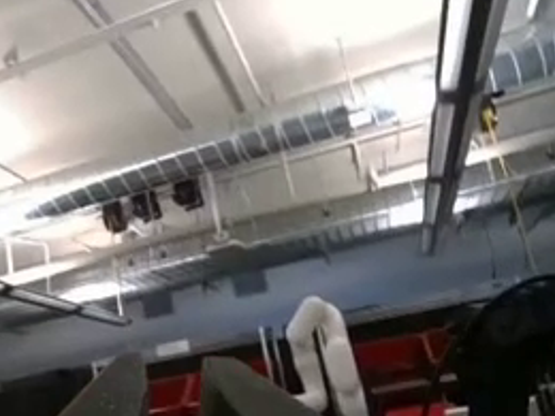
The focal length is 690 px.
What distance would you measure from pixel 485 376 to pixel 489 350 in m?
0.03

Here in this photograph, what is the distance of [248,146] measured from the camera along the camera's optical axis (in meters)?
4.13

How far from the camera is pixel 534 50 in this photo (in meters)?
3.90

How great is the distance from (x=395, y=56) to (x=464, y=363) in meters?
3.51

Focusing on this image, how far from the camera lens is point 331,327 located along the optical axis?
2920mm

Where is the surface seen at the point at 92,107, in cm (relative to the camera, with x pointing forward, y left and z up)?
(371.8, 100.9, 55.4)

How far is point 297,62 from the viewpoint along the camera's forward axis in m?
3.84

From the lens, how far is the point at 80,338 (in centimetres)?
520.0

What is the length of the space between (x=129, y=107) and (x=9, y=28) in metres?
0.95

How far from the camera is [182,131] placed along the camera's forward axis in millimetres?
4144

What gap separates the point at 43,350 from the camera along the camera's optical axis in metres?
5.12

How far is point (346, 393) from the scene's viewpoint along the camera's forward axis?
2837 millimetres

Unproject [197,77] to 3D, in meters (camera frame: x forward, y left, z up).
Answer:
(3.742, 0.438, 0.690)

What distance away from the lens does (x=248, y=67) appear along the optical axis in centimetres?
375.8

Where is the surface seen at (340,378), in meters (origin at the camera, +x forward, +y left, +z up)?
(2.854, -0.241, -0.688)
